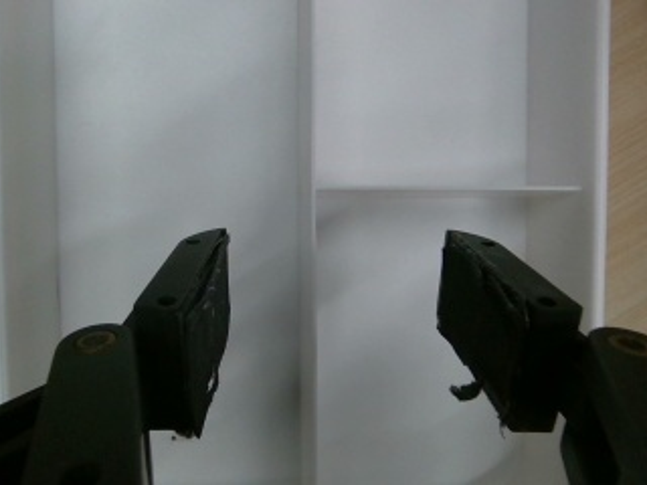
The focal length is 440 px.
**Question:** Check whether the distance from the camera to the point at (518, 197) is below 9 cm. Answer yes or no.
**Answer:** no

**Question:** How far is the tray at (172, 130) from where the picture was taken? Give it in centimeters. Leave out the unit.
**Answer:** 13.2

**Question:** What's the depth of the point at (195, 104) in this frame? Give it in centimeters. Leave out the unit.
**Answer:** 13.3

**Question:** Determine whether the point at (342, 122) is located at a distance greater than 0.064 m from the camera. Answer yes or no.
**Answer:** yes

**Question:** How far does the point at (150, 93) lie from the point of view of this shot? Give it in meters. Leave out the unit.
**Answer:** 0.131

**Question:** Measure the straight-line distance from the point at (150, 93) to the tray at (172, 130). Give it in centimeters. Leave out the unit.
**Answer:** 1.3

